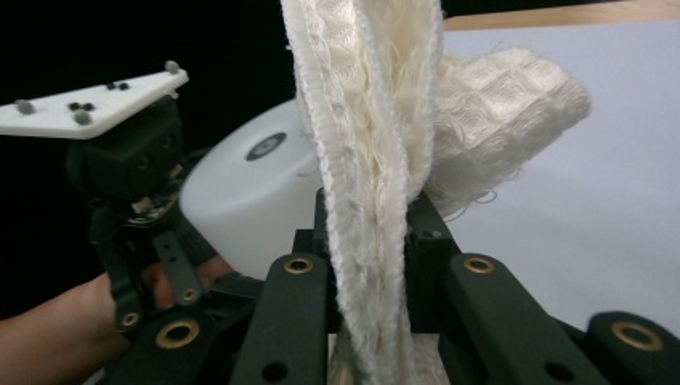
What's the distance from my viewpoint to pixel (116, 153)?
15.1 cm

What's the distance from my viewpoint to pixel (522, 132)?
10.0 cm

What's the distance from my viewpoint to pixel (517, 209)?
24.4 cm

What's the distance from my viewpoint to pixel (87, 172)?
15.8 cm

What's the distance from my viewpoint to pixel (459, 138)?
9.8 cm

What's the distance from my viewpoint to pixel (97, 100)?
15.6 cm

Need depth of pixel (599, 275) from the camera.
19.0 cm

